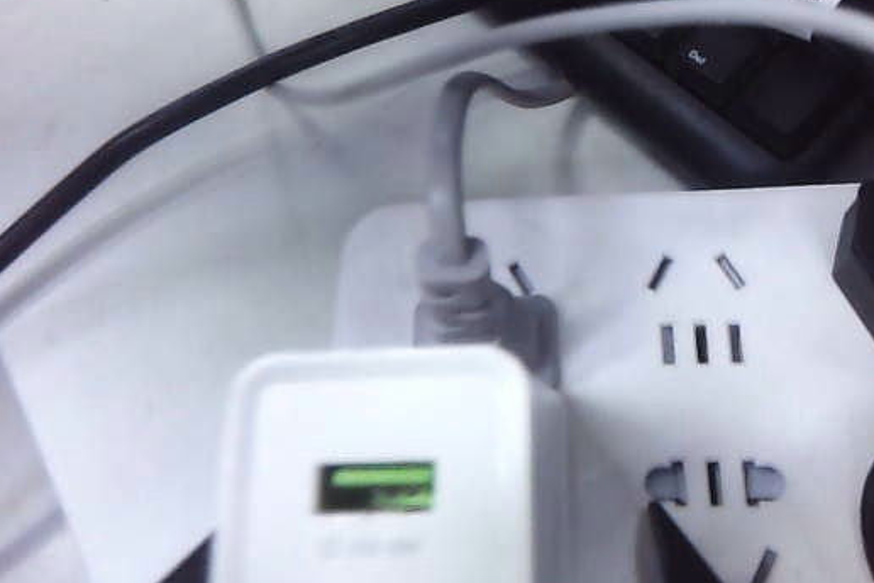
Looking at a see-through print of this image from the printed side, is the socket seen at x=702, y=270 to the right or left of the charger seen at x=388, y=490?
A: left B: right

B: right

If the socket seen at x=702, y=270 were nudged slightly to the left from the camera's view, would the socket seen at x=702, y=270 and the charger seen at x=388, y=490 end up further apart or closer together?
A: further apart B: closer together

B: closer together

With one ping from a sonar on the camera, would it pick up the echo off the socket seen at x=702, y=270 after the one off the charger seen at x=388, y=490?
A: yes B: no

A: yes

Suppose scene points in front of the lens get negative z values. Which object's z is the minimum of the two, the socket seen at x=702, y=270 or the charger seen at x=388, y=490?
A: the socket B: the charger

A: the socket

